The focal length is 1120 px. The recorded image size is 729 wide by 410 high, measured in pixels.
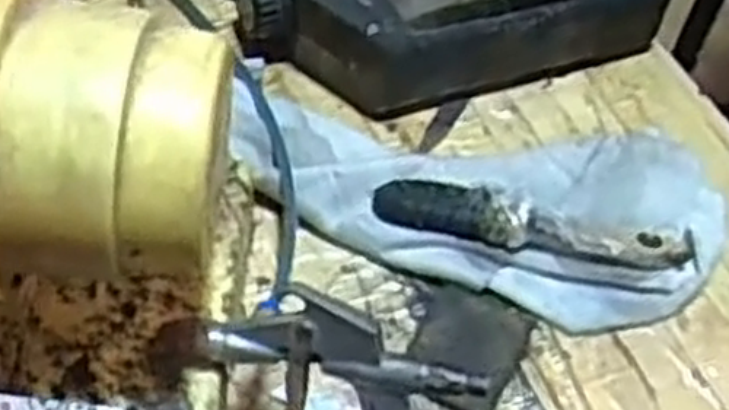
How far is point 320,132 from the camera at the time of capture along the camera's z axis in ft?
2.007

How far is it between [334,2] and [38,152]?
277 mm

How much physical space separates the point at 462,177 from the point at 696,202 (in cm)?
12.1

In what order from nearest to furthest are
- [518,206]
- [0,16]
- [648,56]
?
[0,16] < [518,206] < [648,56]

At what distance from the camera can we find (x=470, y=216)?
570 mm

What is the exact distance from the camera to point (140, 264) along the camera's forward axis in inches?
15.33

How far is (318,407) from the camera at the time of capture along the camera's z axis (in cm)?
53.2

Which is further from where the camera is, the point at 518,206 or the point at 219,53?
the point at 518,206

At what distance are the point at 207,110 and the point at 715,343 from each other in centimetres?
31.1

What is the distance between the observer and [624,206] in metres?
0.601

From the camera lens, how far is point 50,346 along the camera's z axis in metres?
0.474

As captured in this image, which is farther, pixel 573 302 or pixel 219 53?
pixel 573 302

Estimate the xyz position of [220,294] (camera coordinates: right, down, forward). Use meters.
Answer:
(-0.064, 0.040, 0.496)

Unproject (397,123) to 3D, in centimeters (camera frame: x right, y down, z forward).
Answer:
(1.8, -4.6, 63.9)

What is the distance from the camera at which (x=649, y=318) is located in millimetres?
575

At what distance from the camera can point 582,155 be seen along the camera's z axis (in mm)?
625

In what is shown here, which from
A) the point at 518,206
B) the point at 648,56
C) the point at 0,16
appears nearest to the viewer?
the point at 0,16

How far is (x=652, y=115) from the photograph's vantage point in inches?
25.69

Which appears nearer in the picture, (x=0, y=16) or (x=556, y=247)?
(x=0, y=16)

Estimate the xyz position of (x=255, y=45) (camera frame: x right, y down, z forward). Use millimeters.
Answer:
(-63, -92, 643)

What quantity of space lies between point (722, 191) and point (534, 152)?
0.097 meters

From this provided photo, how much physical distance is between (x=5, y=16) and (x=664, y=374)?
35.7cm

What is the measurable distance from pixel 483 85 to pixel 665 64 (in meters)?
0.119
